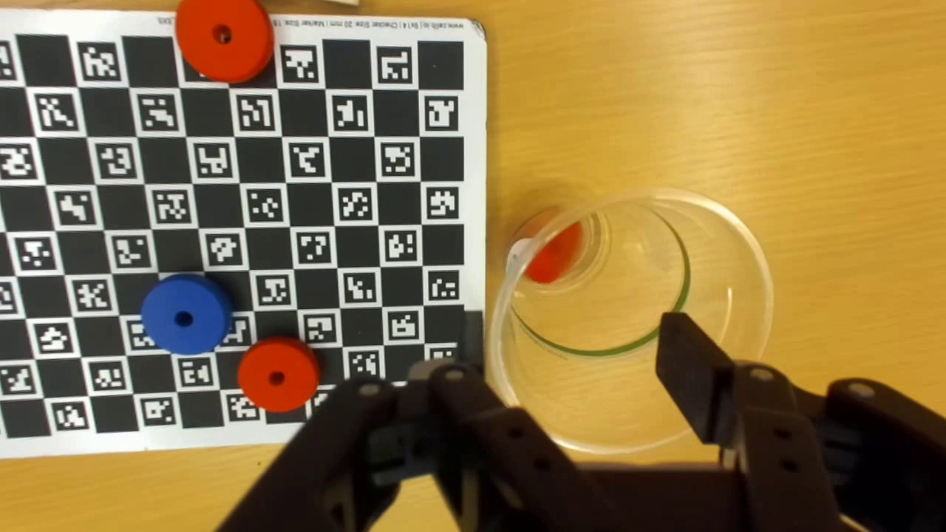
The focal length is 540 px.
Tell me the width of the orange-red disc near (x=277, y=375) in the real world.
1.5 in
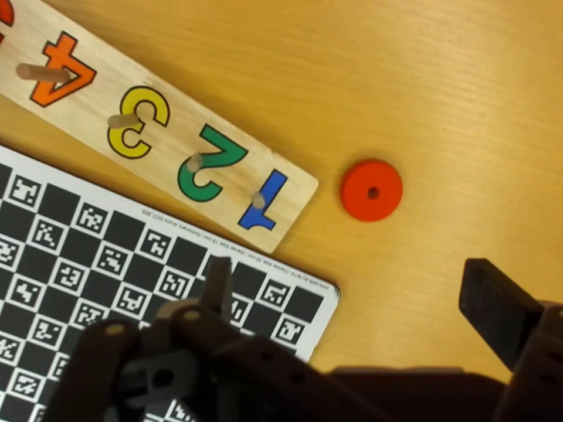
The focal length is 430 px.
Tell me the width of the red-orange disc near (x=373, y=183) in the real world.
1.4 in
